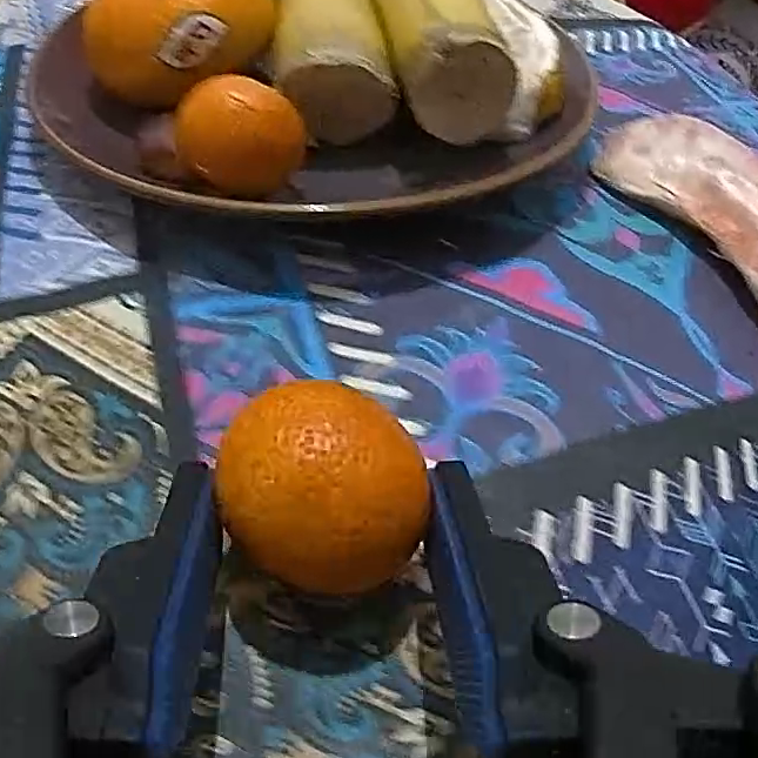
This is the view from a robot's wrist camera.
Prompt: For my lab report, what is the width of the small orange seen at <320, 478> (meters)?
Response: around 0.035 meters

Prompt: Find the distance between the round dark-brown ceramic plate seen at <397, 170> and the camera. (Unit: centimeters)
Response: around 20.7 centimeters

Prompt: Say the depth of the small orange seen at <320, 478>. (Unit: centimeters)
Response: around 10.4 centimeters

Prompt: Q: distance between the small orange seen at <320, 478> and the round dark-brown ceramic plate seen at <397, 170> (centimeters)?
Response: around 12.3 centimeters

